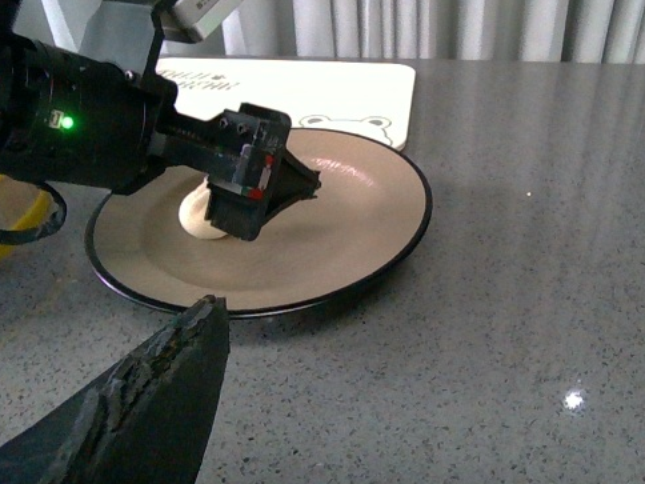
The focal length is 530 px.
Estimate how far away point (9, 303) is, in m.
0.34
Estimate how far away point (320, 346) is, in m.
0.31
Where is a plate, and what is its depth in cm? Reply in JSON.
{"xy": [331, 243], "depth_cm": 36.1}
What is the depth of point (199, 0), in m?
0.26
